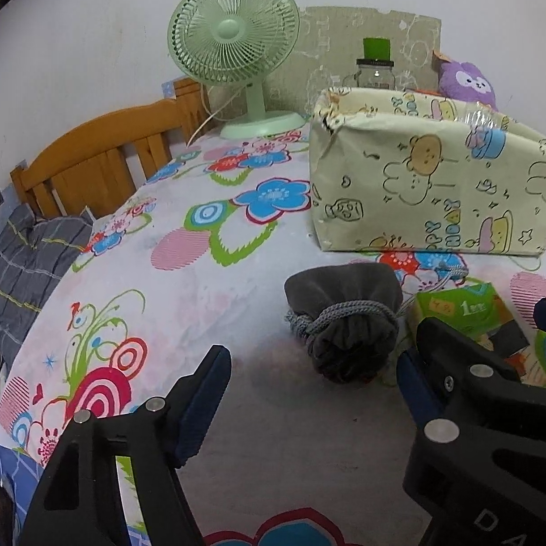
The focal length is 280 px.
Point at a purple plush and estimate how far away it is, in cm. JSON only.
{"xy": [461, 82], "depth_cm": 41.3}
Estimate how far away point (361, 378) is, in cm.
12.0
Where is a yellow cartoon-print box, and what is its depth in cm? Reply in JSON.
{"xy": [412, 171], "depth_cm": 14.1}
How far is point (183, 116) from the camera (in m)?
0.53
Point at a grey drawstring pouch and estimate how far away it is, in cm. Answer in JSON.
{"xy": [344, 308], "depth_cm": 11.1}
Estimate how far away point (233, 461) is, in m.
0.10
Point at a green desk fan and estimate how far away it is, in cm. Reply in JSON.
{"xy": [225, 48], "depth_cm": 29.8}
